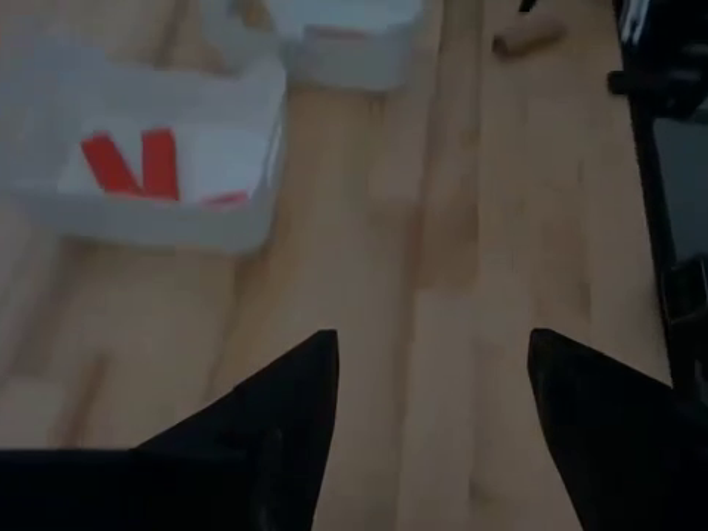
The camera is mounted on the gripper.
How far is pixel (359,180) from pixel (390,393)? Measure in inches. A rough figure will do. 7 in
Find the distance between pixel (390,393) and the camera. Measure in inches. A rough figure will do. 13 in
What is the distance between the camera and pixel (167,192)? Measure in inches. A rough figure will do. 16 in
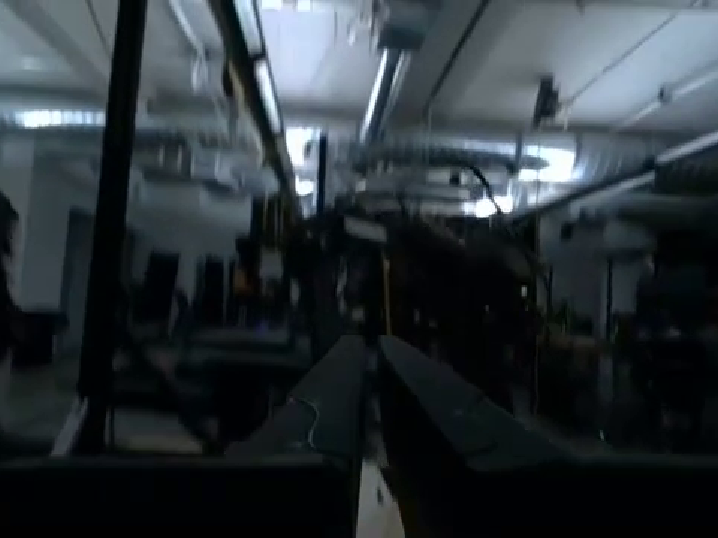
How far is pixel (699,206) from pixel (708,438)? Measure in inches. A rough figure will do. 88 in
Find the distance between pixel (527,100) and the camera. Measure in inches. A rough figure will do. 184 in
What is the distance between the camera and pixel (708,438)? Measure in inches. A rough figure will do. 175 in
